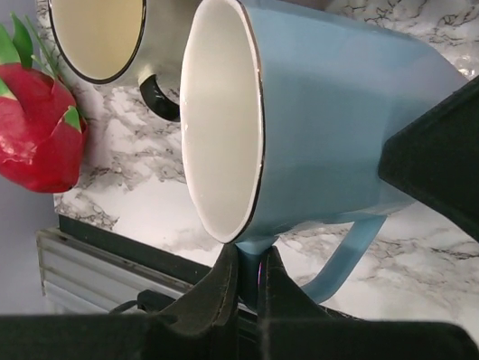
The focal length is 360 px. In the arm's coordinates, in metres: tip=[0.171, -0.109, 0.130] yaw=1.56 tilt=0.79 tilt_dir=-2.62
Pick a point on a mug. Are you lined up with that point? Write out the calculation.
Mug: pixel (295, 92)
Going straight down, the gripper lands at: (338, 204)
Gap right in the image: about 0.033 m, ignoring height (the point only appears left of the landing spot because of the viewpoint)
Gap up in the image: about 0.060 m
Image right, in the arm's axes = (cos(yaw), sin(yaw)) = (cos(1.56), sin(1.56)) = (0.011, 1.000)
Image up, in the arm's axes = (-sin(yaw), cos(yaw)) = (-1.000, 0.011)
Move = gap right * image right + gap up * image up = 0.033 * (0.011, 1.000) + 0.060 * (-1.000, 0.011) = (-0.060, 0.034) m
Goal = tip + move = (0.171, -0.109) + (-0.060, 0.034) = (0.111, -0.075) m
Length of the move = sqrt((-0.060)^2 + 0.034^2) = 0.069 m
Lined up (within 0.02 m)? 0.069 >= 0.02, so no
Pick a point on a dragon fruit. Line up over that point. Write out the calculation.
Dragon fruit: pixel (32, 128)
Going straight down, the gripper lands at: (338, 204)
Gap right in the image: about -0.254 m
Gap up in the image: about 0.055 m
Image right, in the arm's axes = (cos(yaw), sin(yaw)) = (cos(1.56), sin(1.56)) = (0.011, 1.000)
Image up, in the arm's axes = (-sin(yaw), cos(yaw)) = (-1.000, 0.011)
Move = gap right * image right + gap up * image up = -0.254 * (0.011, 1.000) + 0.055 * (-1.000, 0.011) = (-0.058, -0.253) m
Goal = tip + move = (0.171, -0.109) + (-0.058, -0.253) = (0.113, -0.362) m
Length of the move = sqrt((-0.058)^2 + (-0.253)^2) = 0.260 m
Lined up before the move (within 0.02 m)? 0.260 >= 0.02, so no
